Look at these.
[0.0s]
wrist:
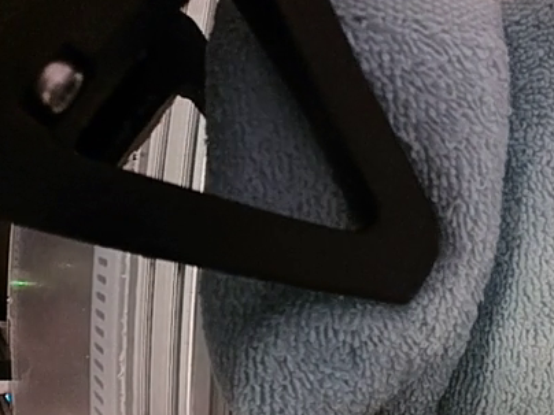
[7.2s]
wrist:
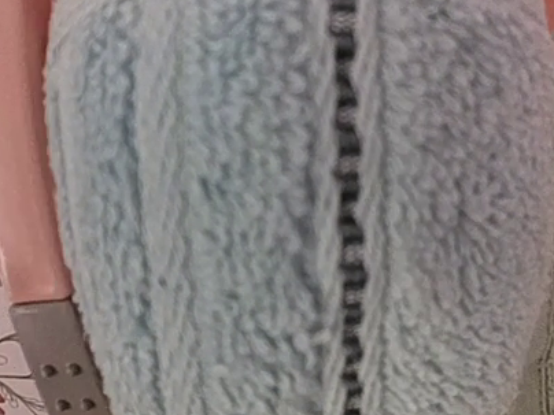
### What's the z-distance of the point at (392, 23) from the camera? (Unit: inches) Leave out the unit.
1.7

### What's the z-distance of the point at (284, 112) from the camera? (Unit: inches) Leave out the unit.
1.7

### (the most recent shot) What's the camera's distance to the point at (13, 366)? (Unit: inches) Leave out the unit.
5.7

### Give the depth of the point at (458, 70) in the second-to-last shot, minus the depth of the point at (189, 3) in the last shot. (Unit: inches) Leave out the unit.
1.3

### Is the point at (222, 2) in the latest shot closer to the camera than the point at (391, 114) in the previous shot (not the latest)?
yes

